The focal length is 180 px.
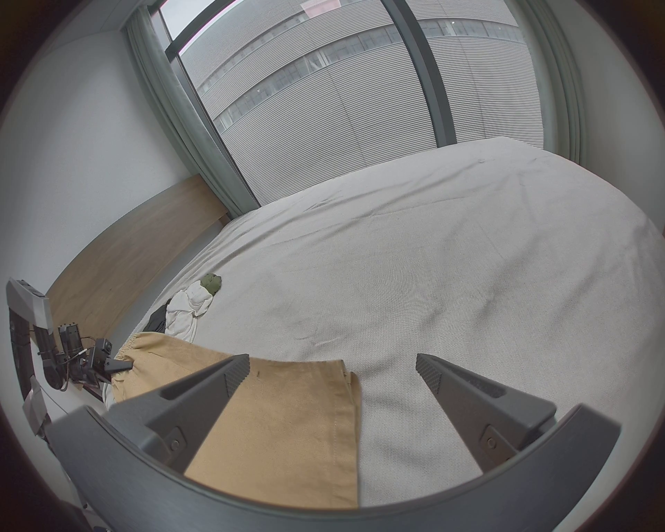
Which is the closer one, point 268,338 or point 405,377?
point 405,377

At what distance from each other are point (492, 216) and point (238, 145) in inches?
57.92

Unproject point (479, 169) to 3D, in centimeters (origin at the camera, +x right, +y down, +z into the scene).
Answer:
(45.1, -29.8, 40.7)

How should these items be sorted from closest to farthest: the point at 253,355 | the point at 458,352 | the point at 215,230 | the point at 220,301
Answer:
the point at 458,352
the point at 253,355
the point at 220,301
the point at 215,230

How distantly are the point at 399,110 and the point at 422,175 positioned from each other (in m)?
0.668

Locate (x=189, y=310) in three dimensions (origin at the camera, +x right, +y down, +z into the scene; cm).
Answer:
(-38.5, 11.8, 39.8)

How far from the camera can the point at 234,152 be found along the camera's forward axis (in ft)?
3.558

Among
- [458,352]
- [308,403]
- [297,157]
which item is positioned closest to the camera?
[458,352]

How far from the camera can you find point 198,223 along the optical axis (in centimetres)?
104.3

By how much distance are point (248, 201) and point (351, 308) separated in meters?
1.296

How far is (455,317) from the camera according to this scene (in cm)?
17.0

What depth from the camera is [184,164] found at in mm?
1016

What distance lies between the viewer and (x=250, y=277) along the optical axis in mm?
445

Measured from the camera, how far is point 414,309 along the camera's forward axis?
0.663ft

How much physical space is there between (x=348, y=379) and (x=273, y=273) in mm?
303

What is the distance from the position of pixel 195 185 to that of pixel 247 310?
1.275 m

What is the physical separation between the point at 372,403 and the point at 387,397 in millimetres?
15

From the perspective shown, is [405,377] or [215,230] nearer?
[405,377]

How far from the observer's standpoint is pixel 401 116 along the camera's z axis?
80.9 cm

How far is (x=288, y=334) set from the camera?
0.254m

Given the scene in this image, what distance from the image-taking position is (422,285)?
0.732 feet

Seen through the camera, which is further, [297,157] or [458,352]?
[297,157]

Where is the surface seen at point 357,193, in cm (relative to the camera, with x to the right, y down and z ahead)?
(8.8, -25.1, 58.7)
